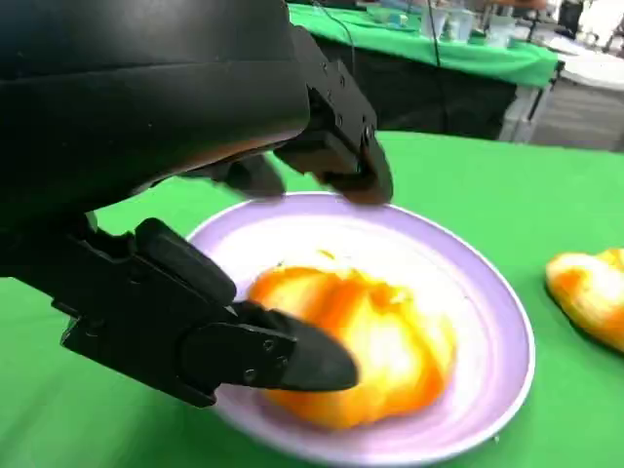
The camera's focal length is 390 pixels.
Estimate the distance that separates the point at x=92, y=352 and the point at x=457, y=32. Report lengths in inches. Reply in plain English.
Going straight from the point at x=92, y=352 to the point at x=457, y=32 covers 36.1 in.

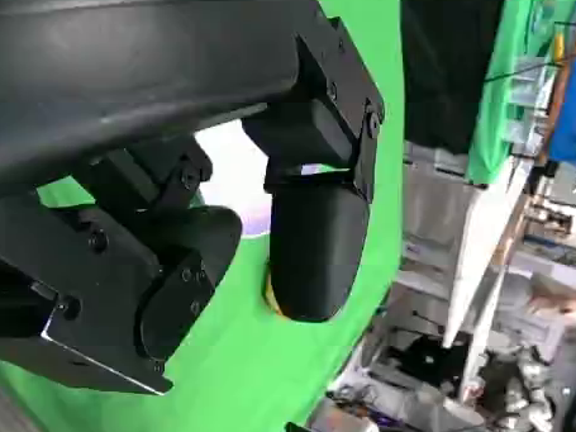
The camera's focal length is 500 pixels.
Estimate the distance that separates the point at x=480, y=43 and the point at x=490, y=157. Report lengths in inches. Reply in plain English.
Going straight from the point at x=480, y=43 to the point at x=490, y=157 covers 9.9 in.

